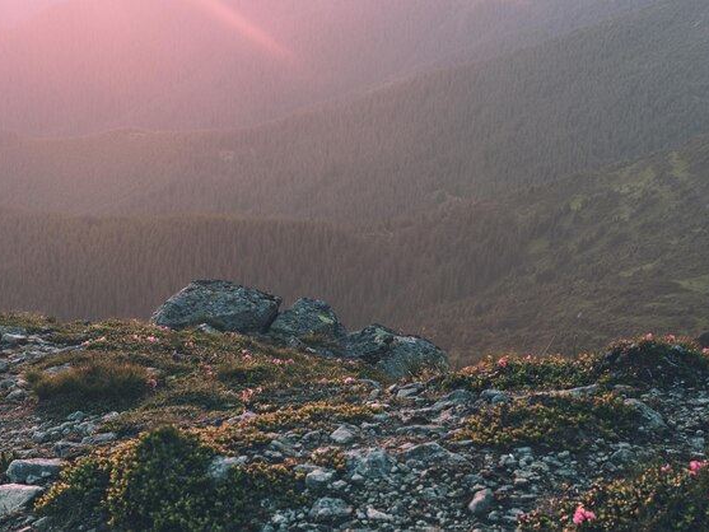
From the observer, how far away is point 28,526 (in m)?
8.49

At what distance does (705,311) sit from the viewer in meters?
80.3

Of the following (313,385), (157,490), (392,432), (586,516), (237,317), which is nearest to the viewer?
(586,516)

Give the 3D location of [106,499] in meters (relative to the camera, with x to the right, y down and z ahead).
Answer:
(-3.78, 3.56, 8.65)

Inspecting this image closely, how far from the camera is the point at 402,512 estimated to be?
807cm

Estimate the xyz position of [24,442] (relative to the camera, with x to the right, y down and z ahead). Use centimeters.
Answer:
(-693, 371, 1193)

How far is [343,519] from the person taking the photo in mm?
7989

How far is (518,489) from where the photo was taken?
8.47 metres

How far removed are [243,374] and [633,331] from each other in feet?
249

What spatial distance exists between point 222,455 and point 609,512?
5743 millimetres

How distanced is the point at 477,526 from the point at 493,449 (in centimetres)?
201

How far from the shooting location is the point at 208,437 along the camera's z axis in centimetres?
999

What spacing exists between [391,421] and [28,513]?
248 inches

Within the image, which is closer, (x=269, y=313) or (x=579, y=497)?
(x=579, y=497)

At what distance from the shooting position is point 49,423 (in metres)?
12.9

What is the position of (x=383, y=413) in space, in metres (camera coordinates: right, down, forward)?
(0.59, 3.01, 11.72)

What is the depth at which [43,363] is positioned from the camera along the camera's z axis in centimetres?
1658

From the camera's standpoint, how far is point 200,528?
7850 millimetres

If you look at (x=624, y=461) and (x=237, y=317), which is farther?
(x=237, y=317)

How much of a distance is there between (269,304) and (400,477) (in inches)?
794

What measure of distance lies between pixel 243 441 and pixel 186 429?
179 cm

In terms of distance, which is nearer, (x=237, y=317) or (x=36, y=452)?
(x=36, y=452)

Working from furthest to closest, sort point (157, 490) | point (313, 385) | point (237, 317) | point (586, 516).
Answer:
1. point (237, 317)
2. point (313, 385)
3. point (157, 490)
4. point (586, 516)
